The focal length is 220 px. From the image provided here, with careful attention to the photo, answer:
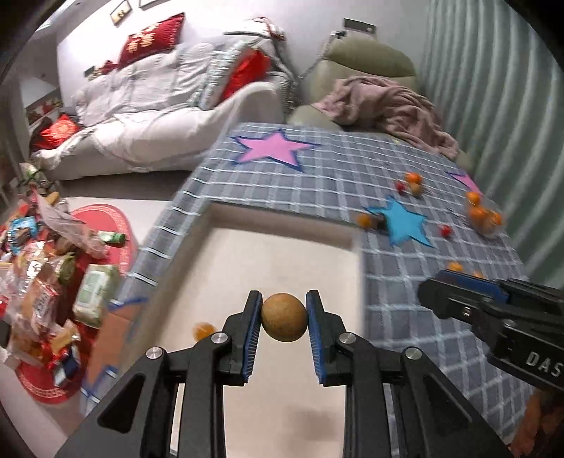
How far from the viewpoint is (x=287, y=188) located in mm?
369

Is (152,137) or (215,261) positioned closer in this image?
(215,261)

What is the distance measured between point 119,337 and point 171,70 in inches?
72.97

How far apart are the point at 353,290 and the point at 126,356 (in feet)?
0.834

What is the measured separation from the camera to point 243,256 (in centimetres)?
26.6

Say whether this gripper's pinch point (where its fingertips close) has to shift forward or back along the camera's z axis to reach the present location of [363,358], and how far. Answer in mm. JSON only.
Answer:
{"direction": "back", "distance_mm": 65}

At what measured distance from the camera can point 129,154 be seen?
1020mm

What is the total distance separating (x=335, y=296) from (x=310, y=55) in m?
1.728

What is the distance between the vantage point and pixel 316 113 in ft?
2.773

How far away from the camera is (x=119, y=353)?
0.540 feet

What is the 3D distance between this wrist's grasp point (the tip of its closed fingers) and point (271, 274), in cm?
12.1

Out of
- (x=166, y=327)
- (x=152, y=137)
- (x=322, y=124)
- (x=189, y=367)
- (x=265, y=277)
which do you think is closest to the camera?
(x=189, y=367)

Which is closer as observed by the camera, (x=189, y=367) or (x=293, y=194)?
(x=189, y=367)

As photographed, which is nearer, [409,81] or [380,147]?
[380,147]

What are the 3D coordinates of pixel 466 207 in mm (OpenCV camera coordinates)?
(392, -72, 345)

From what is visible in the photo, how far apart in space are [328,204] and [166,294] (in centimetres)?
26.8

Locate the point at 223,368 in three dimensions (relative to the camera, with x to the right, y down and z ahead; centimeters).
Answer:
(-2.2, 4.6, 6.7)

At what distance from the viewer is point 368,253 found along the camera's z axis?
0.919 ft

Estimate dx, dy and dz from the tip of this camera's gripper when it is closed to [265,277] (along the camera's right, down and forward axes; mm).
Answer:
(-22, 7, 117)

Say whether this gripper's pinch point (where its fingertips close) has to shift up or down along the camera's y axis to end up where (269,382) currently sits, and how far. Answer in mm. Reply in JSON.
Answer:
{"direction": "down", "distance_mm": 96}

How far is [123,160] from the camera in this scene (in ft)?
3.485

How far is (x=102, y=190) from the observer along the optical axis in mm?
1253

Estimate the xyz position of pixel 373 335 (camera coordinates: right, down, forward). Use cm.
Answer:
(9.5, 10.1, 20.3)

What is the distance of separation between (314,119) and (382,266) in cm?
77.0

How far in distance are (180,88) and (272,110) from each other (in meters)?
0.982

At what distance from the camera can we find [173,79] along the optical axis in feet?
3.813

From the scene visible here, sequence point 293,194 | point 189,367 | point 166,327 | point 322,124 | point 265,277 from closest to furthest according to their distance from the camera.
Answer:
point 189,367 < point 166,327 < point 265,277 < point 293,194 < point 322,124
